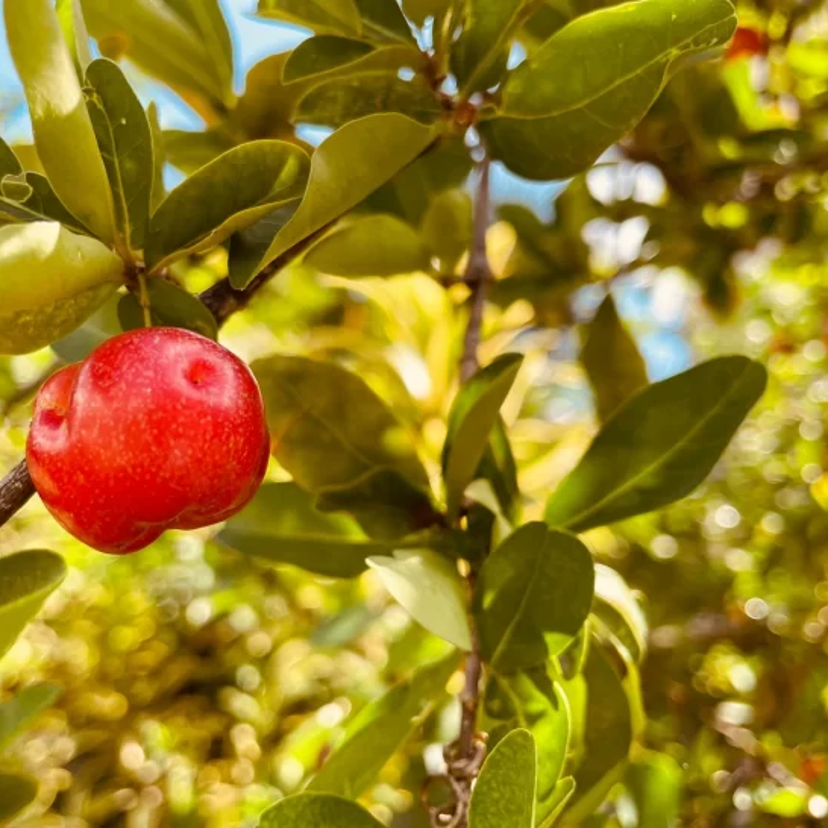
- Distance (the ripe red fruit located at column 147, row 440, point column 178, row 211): 2.2 cm
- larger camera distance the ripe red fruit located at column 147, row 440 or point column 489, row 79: Point column 489, row 79
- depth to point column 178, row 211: 12.7 cm
